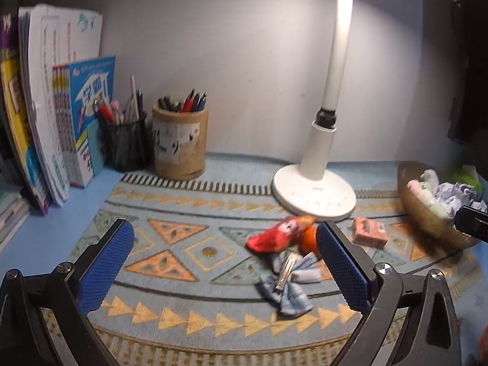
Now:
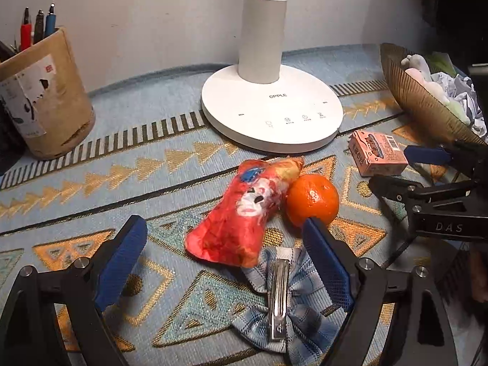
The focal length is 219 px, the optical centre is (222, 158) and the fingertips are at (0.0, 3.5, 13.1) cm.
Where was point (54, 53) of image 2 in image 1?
[201, 123]
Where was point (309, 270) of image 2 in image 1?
[307, 268]
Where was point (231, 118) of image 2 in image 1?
[286, 194]
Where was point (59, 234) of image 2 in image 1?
[171, 219]
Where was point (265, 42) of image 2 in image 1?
[317, 155]
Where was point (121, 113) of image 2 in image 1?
[221, 173]
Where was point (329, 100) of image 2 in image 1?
[348, 197]
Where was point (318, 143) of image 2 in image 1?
[331, 218]
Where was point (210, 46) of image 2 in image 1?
[286, 148]
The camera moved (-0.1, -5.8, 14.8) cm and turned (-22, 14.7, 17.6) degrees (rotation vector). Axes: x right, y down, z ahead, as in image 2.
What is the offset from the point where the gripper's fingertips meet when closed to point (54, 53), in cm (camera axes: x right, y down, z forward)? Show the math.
Same point in image 1: (201, 123)
Lens distortion: too large to triangulate
Depth ≈ 13.4 cm
Right of the camera ≈ -14.8 cm
Down from the camera ≈ -9.2 cm
Offset = (right, down, depth) − fingertips = (-14.8, -9.2, 13.4) − (0.0, 3.5, 13.1) = (-14.8, -12.7, 0.3) cm
Between the fingers? no
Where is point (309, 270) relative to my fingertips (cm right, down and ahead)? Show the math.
Same point in image 1: (307, 268)
Lens distortion: significant, but it mostly cancels in the depth
Corrected for the turn = (307, 268) rotated by (22, -14.7, -17.6) degrees = (256, 155)
Parallax in y = 155 − 270 = -115 px
Pixels from centre = 155 − 158 = -3 px
Depth = (focal length × move down − pixels from centre × move ahead) / parallax = (219 × (-5.8) − (-3) × 14.8) / (-115) = (-1270.2 − (-44.4)) / (-115) = -1225.8 / (-115) = 10.7 cm
Right of the camera ≈ 5.0 cm
Down from the camera ≈ 6.4 cm
Offset = (right, down, depth) − fingertips = (5.0, 6.4, 10.7) − (0.0, 3.5, 13.1) = (5.0, 2.9, -2.4) cm
Between the fingers? no
